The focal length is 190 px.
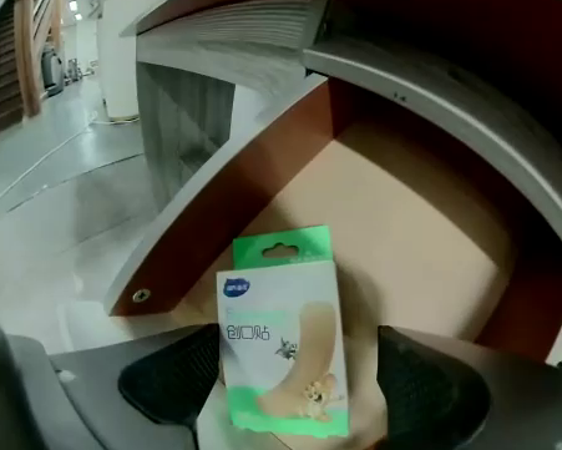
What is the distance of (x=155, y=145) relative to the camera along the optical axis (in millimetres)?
563

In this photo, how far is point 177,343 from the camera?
2.21 inches

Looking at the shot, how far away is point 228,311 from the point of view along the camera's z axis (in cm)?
8.5

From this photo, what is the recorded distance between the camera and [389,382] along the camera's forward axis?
0.06 meters

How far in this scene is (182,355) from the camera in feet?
0.18

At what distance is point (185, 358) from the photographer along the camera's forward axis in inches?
2.20

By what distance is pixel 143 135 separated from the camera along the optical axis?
52.1cm
